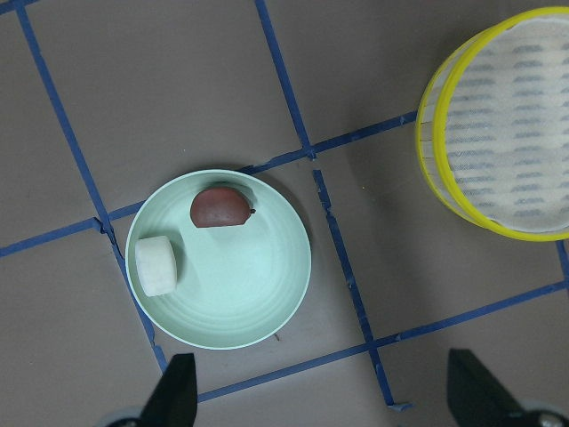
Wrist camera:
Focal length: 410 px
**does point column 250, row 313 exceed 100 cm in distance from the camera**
Nope.

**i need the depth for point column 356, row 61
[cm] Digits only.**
43.9

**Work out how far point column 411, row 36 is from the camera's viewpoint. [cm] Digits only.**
43.6

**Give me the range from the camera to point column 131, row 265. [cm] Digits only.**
44.4

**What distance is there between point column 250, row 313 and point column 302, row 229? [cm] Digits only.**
11.9

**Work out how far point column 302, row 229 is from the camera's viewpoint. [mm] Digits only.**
437

